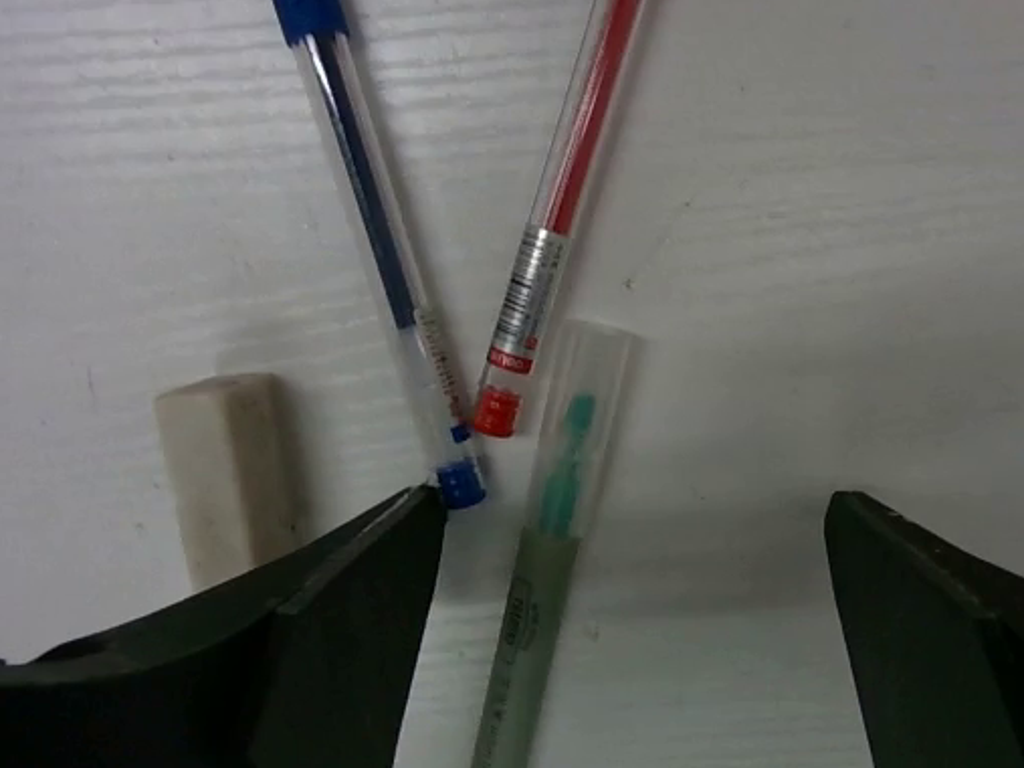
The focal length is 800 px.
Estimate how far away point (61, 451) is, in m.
0.148
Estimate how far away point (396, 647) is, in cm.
12.6
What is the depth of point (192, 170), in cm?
13.8
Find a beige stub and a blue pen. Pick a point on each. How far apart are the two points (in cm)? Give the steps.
Beige stub: at (233, 471), depth ≈ 13.1 cm
Blue pen: at (370, 217), depth ≈ 13.7 cm
Gap in the image plane ≈ 4.8 cm
Depth gap = 13.7 - 13.1 = 0.6 cm
Distance = sqrt(gap in the image plane^2 + depth gap^2) = sqrt(4.8^2 + 0.6^2) = 4.8 cm
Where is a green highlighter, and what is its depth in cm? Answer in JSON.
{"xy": [520, 684], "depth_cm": 15.4}
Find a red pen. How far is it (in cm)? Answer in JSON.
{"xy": [570, 168], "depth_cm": 13.6}
